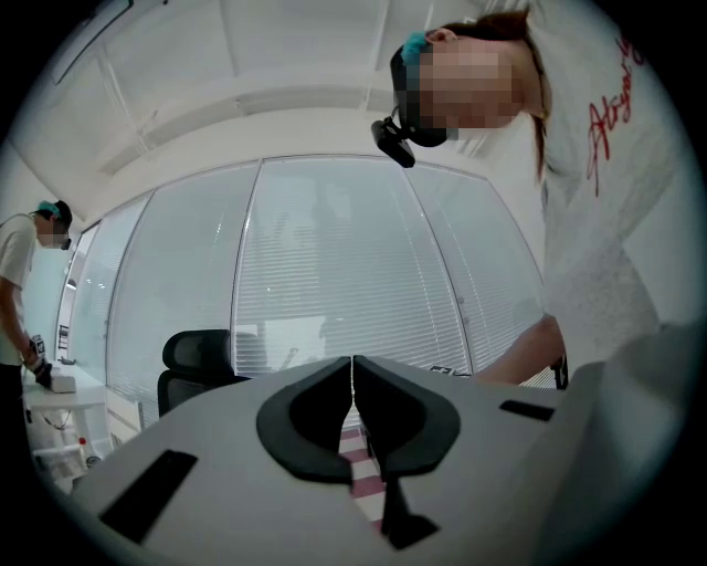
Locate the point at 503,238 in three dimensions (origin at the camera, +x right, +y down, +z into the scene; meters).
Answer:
(1.202, -0.341, 1.040)

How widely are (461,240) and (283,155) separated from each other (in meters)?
1.413

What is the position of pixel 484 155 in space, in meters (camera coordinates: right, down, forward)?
(1.711, -1.633, 1.509)

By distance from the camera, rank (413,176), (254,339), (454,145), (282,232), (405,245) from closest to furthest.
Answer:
(254,339)
(282,232)
(405,245)
(413,176)
(454,145)

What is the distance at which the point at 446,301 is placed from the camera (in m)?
0.802

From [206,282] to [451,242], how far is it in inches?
54.63

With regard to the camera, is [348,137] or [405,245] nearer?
[405,245]

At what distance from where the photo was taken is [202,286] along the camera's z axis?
654mm

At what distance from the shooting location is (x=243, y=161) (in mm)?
980

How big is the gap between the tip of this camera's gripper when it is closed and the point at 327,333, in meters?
0.605

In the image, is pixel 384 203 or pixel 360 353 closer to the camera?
pixel 360 353

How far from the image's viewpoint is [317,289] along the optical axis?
0.741 m

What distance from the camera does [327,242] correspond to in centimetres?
82.9

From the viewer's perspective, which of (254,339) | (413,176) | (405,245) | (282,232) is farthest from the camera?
(413,176)

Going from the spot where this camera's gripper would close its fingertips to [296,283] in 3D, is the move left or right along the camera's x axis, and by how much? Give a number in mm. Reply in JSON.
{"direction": "left", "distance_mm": 262}

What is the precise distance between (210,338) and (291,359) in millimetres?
321

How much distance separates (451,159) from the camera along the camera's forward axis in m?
1.327

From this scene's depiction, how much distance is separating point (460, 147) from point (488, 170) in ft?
1.421

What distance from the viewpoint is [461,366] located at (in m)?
0.685

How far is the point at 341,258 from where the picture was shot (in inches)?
31.86

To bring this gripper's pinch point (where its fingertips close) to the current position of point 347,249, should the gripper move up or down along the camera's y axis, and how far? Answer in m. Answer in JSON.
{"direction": "up", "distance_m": 0.214}

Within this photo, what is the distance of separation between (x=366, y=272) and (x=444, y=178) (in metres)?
1.165

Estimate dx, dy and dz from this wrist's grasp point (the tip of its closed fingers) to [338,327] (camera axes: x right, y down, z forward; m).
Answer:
(-0.067, 0.147, 0.585)

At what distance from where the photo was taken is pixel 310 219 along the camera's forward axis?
2.840 ft

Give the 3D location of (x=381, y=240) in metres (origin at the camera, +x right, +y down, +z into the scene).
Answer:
(0.158, -0.219, 0.877)

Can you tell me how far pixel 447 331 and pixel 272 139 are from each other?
1.931 m

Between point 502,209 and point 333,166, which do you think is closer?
point 333,166
